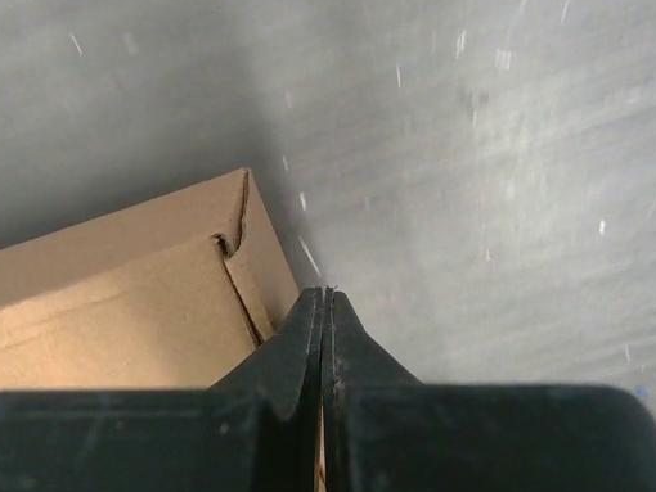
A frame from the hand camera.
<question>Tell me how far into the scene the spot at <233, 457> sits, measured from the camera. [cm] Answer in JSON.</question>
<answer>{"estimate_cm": 3.5}</answer>
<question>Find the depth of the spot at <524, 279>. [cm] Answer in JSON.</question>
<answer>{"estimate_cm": 22.1}</answer>
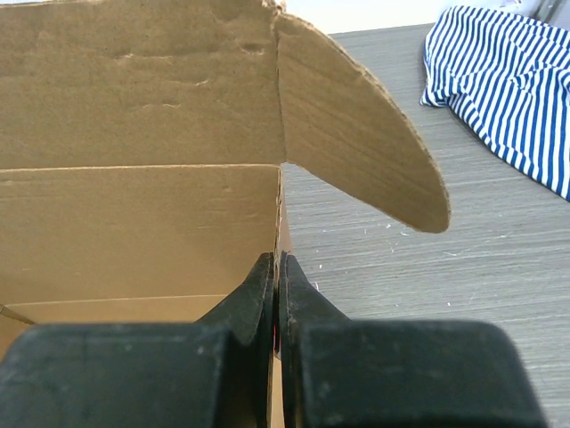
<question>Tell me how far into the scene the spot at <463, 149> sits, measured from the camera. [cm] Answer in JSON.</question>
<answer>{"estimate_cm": 42.1}</answer>
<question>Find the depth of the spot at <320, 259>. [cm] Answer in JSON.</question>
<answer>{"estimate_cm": 35.8}</answer>
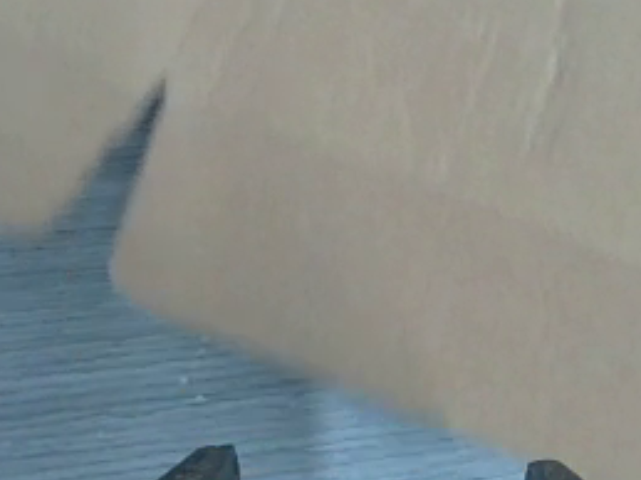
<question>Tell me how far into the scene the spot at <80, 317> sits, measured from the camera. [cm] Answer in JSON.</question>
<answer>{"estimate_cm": 26.7}</answer>
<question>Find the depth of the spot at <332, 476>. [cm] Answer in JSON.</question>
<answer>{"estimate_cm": 27.5}</answer>
